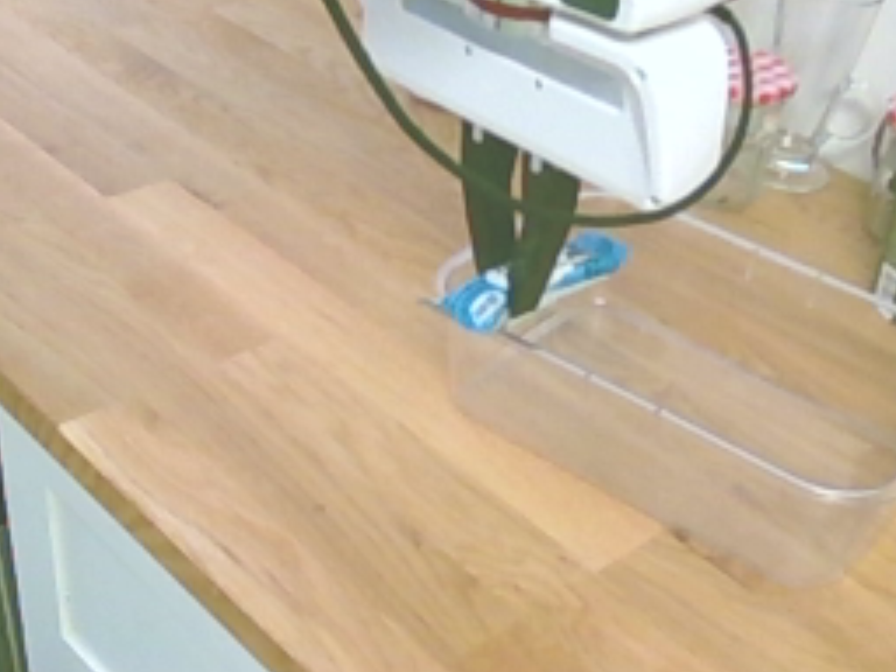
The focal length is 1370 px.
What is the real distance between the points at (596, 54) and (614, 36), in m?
0.022
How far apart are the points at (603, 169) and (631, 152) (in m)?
0.019
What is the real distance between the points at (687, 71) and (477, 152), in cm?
13.8
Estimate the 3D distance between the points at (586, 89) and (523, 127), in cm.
4.6
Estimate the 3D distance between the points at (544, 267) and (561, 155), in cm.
8.1
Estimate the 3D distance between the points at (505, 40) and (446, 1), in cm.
4.0
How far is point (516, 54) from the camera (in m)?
0.607
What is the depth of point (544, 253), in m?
0.668
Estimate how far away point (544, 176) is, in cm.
63.2
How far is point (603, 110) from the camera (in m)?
0.578
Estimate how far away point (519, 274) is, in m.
0.673
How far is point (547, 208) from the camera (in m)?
0.644
